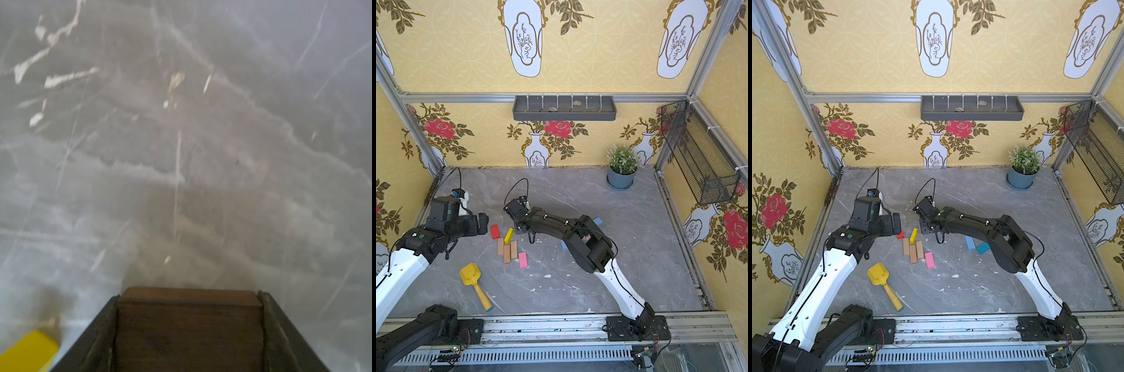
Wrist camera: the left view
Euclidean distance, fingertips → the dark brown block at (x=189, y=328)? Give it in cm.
2.0

